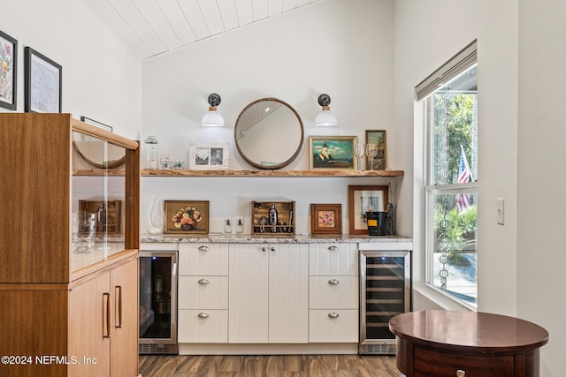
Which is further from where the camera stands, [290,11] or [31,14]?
[290,11]

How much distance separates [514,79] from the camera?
2045 mm

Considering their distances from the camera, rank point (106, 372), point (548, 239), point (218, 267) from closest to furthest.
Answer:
point (548, 239), point (106, 372), point (218, 267)

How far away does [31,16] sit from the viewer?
7.68 feet

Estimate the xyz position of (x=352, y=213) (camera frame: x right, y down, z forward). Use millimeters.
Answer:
(601, 214, 4074)

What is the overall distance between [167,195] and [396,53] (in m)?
2.32

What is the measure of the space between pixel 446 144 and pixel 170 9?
6.89 ft

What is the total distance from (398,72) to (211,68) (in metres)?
1.60

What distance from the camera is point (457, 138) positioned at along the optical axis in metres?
2.87

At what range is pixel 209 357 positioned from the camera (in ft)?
11.8

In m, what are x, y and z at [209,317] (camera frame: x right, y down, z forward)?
(-0.56, 0.98, 3.58)

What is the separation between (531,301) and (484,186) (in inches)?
29.6

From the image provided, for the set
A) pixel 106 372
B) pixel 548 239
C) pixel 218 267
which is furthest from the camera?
pixel 218 267

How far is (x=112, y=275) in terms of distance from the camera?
7.34 feet

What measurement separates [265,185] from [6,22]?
7.76ft

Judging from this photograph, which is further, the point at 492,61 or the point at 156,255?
the point at 156,255

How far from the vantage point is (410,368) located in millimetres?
1507

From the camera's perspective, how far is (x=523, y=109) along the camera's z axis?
1844 millimetres

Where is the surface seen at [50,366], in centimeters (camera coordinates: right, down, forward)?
(-85, 66, 173)

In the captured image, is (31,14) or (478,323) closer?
(478,323)

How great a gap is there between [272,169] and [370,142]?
0.89m

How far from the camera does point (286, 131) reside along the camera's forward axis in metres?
4.05

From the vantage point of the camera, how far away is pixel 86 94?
299 centimetres
